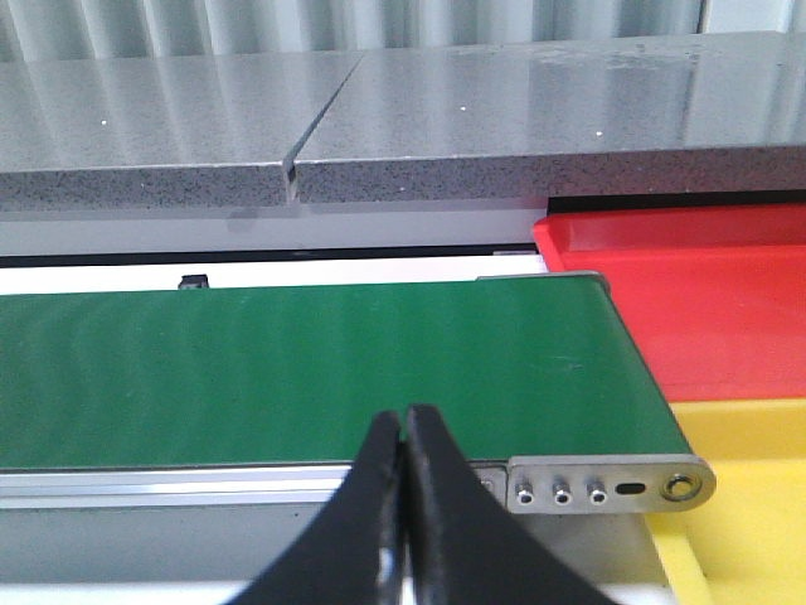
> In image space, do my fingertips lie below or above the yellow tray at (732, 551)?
above
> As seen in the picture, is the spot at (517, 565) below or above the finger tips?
below
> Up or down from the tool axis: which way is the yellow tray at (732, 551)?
down
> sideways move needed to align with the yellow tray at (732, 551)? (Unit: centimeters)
right: 14.9
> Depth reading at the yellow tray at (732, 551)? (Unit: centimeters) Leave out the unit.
28.6
